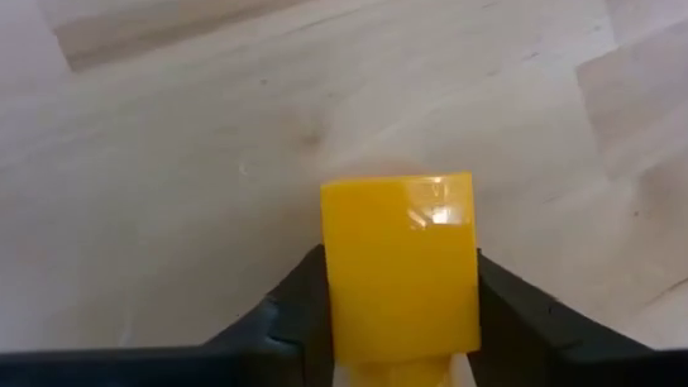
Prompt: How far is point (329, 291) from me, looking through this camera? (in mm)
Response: 82 mm or so.

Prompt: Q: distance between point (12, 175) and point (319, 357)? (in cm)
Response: Around 7.7 cm, point to point.

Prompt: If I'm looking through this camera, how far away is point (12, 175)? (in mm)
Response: 90 mm, roughly.

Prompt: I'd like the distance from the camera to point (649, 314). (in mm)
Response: Somewhere near 129 mm.

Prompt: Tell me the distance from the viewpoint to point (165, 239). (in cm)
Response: The camera is 9.7 cm from point (165, 239).

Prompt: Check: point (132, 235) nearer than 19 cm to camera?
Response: yes

